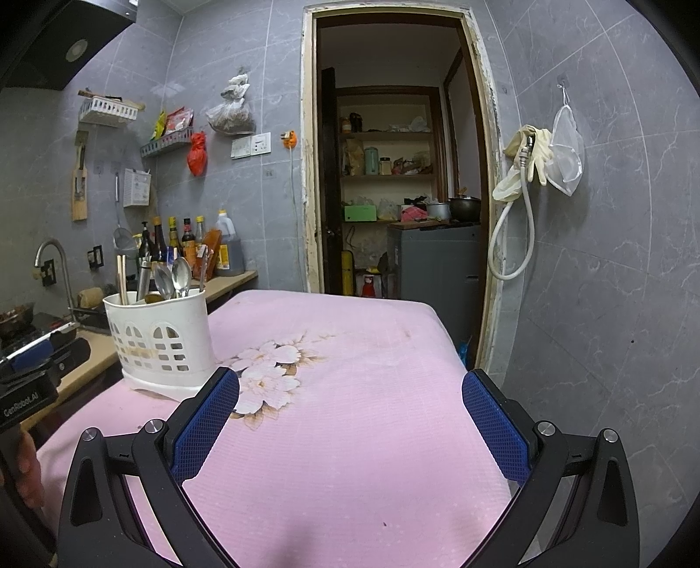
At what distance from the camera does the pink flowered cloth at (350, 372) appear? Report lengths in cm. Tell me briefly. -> I'd estimate 34.3 cm.
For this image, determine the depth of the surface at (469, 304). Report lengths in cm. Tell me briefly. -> Somewhere near 134.5 cm.
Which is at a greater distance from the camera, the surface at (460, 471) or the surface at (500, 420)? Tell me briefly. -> The surface at (460, 471) is farther.
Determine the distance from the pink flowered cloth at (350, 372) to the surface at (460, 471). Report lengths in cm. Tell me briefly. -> Roughly 19.7 cm in a straight line.
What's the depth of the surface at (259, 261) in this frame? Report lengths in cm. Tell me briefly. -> Estimated at 102.2 cm.
